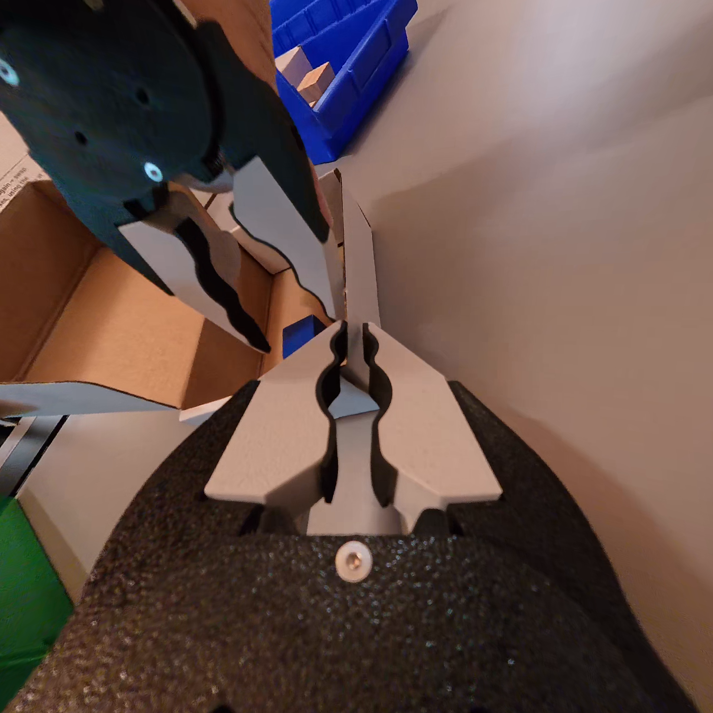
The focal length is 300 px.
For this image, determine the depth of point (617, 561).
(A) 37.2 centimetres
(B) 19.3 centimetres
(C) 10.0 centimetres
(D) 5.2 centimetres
C
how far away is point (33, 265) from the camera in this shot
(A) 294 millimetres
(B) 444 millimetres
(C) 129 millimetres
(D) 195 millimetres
D
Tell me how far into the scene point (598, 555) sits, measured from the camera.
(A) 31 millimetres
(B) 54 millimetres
B
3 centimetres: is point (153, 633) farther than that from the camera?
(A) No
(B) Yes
B
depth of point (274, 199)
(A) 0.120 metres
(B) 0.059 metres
A
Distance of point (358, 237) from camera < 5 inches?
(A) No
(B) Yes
A
